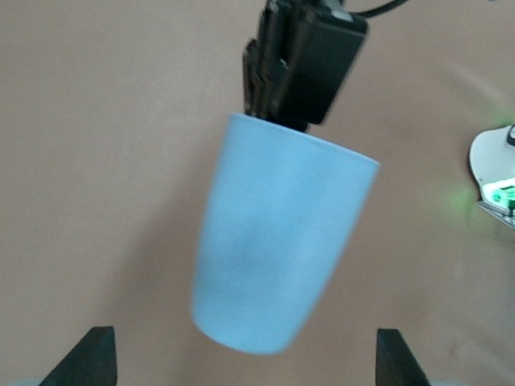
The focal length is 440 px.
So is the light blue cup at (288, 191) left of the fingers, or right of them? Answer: Right
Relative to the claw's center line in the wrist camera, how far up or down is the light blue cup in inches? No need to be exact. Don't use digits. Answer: Up by two inches
